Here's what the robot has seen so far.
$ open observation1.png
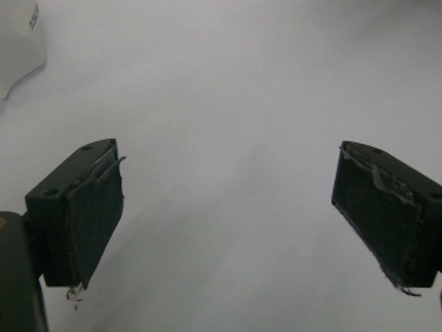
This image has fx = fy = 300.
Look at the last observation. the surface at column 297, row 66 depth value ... 191 mm.
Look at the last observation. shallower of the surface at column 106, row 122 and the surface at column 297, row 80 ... The surface at column 106, row 122.
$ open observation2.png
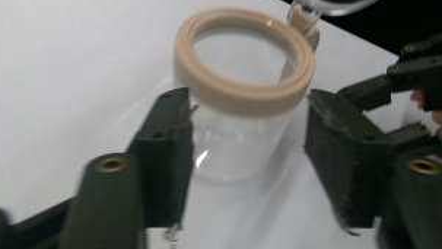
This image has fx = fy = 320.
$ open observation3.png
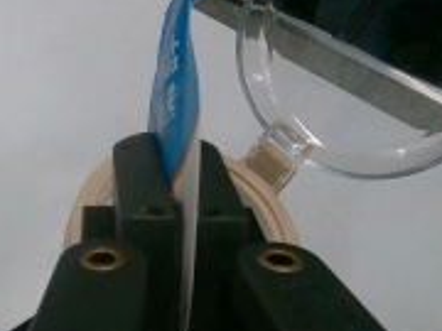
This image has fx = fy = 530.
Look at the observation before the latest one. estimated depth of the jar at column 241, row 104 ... 158 mm.
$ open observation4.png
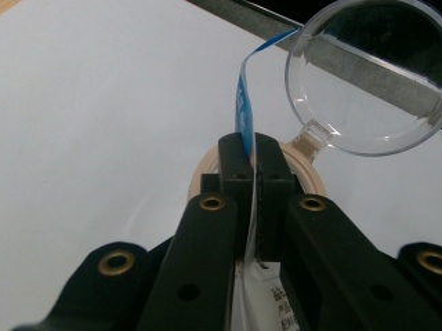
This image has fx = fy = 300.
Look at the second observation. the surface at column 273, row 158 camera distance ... 246 mm.
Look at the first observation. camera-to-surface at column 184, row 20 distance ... 194 mm.
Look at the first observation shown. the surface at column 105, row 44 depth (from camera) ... 171 mm.
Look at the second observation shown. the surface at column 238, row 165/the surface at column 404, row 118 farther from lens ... The surface at column 404, row 118.
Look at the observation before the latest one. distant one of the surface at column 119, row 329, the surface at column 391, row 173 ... The surface at column 391, row 173.
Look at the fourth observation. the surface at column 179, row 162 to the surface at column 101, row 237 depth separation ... 42 mm.
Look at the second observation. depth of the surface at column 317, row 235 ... 211 mm.
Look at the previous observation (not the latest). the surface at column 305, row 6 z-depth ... 182 mm.
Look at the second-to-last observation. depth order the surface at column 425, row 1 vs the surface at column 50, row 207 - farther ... The surface at column 50, row 207.
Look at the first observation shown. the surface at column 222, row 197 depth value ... 137 mm.
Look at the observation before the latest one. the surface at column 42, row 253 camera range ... 249 mm.
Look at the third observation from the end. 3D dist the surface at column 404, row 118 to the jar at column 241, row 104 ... 219 mm.
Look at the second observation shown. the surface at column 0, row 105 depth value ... 242 mm.
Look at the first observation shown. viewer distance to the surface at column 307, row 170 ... 152 mm.
